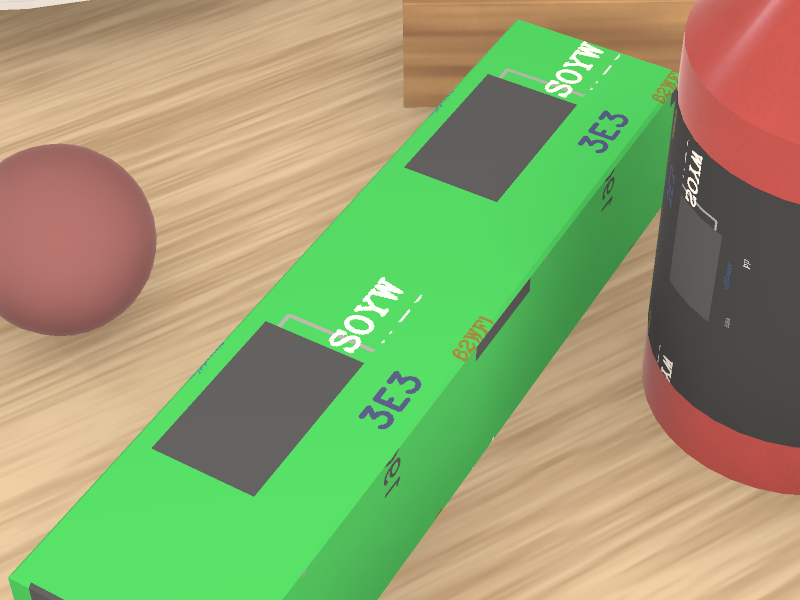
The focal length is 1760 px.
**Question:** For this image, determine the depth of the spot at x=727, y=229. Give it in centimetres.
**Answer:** roughly 32.9 cm

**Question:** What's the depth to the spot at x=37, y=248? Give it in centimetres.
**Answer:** roughly 37.2 cm

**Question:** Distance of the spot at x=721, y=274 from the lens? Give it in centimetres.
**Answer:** roughly 33.6 cm

